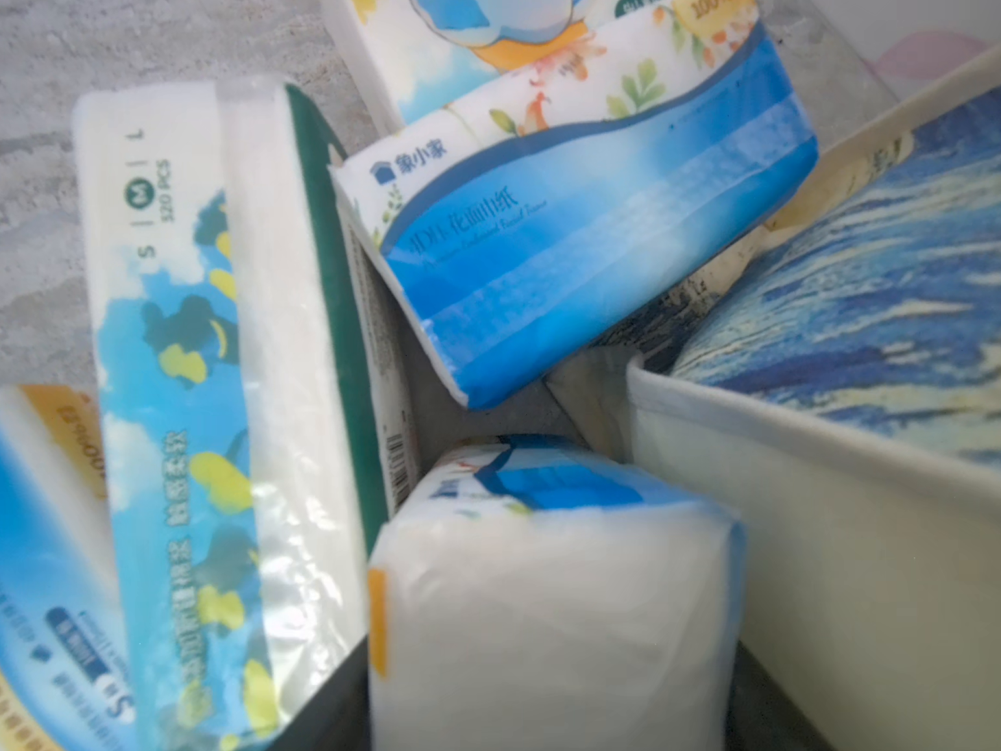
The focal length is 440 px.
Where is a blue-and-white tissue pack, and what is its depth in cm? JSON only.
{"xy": [561, 192], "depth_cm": 11.7}
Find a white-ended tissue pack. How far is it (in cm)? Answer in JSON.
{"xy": [556, 576], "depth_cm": 6.3}
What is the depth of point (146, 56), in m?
0.18
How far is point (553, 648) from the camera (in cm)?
6.2
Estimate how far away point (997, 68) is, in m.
0.12
